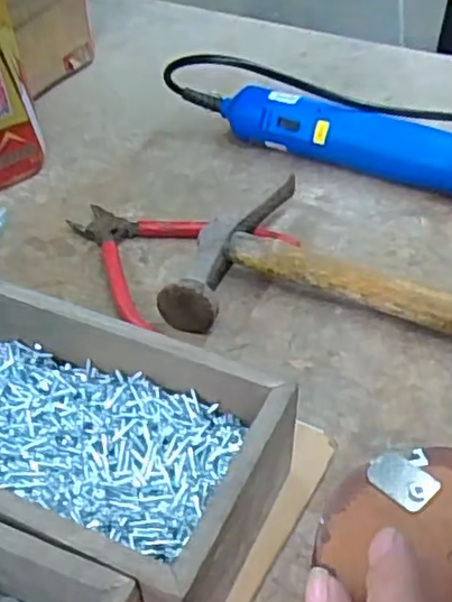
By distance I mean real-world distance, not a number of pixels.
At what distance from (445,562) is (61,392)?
0.184 m

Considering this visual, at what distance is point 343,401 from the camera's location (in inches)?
14.18

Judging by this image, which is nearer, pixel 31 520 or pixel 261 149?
pixel 31 520

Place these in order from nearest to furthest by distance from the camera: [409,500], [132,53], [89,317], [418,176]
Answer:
[409,500]
[89,317]
[418,176]
[132,53]

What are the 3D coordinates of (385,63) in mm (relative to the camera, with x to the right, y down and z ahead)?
(139, -207, 636)

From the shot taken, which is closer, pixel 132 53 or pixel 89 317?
pixel 89 317

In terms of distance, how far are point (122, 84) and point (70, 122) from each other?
0.085 meters

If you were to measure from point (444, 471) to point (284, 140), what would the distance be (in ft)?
1.150

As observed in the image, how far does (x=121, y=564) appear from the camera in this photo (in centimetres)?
21.5

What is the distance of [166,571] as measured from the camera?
0.212m

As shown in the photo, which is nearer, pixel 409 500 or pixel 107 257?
pixel 409 500

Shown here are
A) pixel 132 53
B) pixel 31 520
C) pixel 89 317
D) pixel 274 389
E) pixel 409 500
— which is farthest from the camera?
pixel 132 53

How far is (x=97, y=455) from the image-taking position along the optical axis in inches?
11.34

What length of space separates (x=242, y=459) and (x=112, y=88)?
0.460 m

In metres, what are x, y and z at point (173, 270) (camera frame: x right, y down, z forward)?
(-0.034, -0.019, 0.440)

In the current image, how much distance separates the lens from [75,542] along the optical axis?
0.726 ft

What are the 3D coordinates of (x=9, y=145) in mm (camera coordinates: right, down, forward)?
(-154, -110, 496)

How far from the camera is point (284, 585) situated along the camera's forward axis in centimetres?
28.5

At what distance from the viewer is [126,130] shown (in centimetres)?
56.9

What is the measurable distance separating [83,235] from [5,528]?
0.267 metres

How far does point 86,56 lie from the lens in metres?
0.644

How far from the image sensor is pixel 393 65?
63.5 cm

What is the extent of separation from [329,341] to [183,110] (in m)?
0.272
